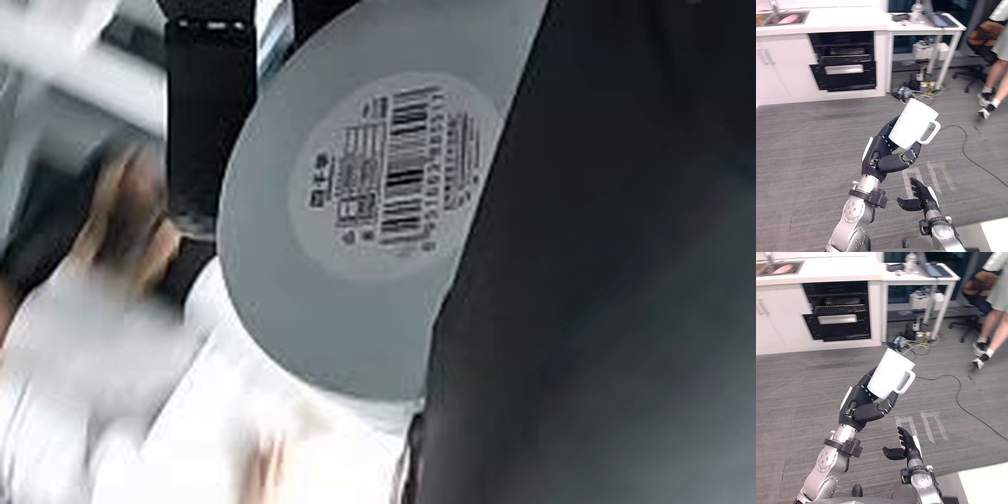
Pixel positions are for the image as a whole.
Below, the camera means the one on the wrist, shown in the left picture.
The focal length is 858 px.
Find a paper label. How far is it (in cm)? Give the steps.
Position in the image: (385, 171)
Edges: (346, 278), (435, 72)
Apparent size = sqrt((435 - 346)^2 + (278 - 72)^2) = 224 px
Physical size ≈ 3.0 cm
Distance = focal length * physical size / apparent size = 858 * 3.0 / 224 = 11.5 cm
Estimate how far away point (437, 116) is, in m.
0.111
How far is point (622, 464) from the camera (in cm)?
5.4
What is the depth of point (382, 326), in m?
0.101
